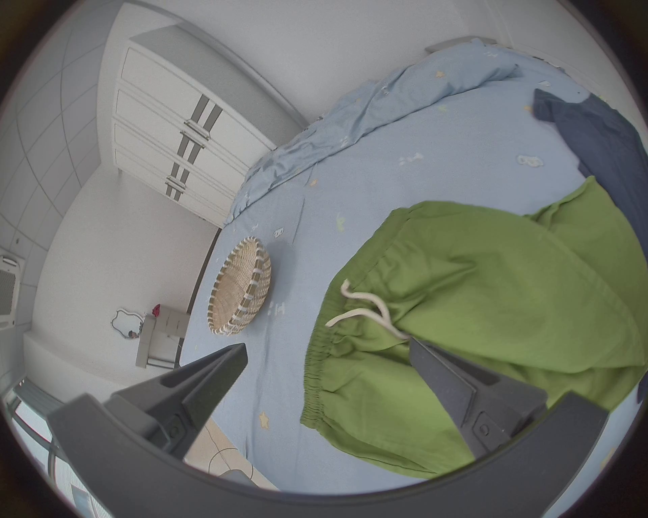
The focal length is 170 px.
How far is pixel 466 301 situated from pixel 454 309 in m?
0.015

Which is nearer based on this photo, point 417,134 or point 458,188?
point 458,188

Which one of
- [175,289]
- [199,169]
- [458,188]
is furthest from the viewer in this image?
[175,289]

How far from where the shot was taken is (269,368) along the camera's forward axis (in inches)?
12.44

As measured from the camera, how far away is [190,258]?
2677mm

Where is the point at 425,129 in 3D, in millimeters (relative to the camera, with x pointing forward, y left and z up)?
(315, -242, 305)

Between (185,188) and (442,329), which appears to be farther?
(185,188)

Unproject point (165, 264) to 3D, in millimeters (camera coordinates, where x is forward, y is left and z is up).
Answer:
(2281, 2610, -82)

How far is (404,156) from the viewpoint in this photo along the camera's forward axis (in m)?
0.326

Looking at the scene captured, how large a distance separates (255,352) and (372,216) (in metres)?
0.389

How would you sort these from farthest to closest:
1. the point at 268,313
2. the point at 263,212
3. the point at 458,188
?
the point at 263,212, the point at 268,313, the point at 458,188

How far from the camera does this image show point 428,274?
173 millimetres

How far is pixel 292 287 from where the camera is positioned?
0.374 meters

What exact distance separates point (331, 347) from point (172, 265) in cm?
334.2

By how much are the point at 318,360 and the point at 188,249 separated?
3424 mm

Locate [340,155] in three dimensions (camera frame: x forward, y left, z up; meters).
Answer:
(0.502, -0.055, 0.327)

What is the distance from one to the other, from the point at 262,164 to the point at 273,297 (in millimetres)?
905

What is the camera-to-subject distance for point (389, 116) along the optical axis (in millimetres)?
403

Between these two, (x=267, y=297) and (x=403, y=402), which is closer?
(x=403, y=402)

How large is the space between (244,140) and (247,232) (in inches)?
33.16

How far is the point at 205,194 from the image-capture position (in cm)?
158.6

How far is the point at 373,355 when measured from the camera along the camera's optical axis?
179 mm

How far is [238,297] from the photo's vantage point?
1.682 feet
